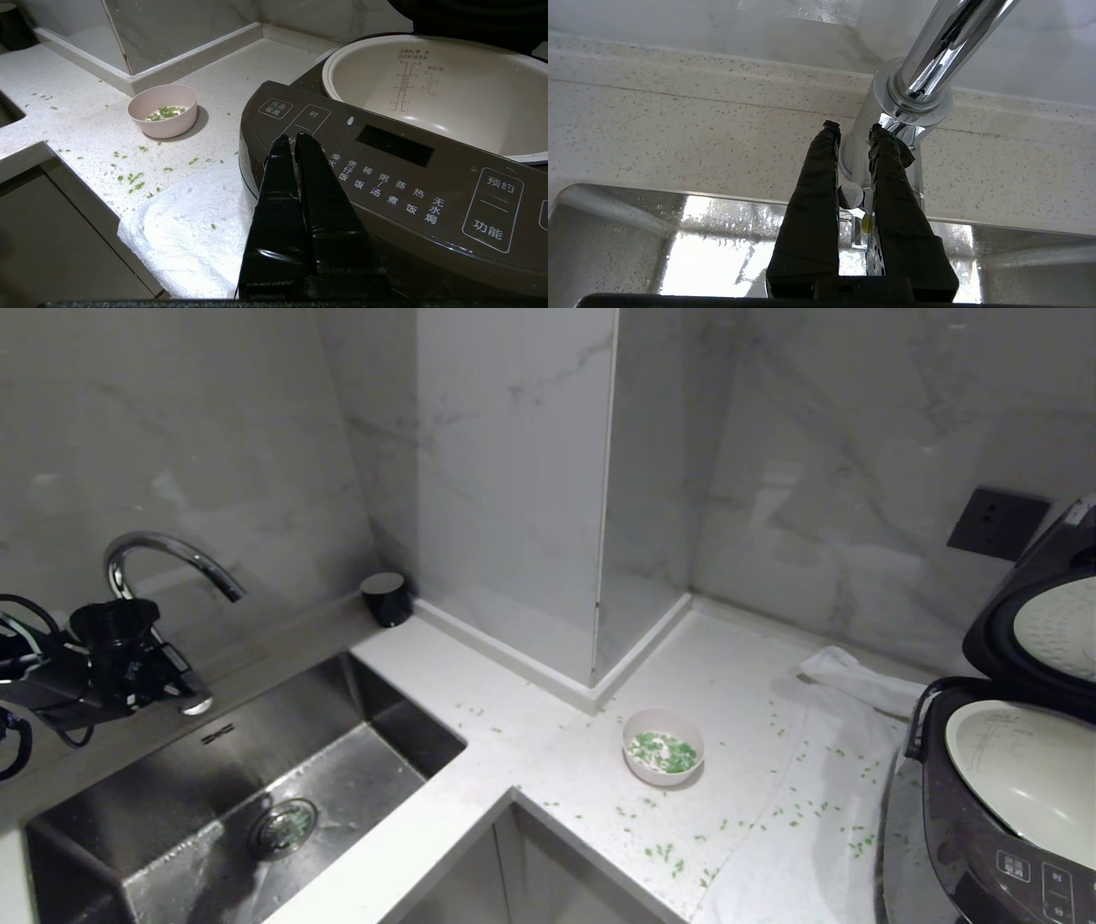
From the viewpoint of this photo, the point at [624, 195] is 9.4 in away.
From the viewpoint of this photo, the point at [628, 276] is 12.2 in away.
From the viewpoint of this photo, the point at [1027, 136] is 10.0 in away.
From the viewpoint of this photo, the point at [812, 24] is 7.3 in away.
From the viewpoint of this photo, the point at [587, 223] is 9.6 in away.
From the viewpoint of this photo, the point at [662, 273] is 14.4 in away.
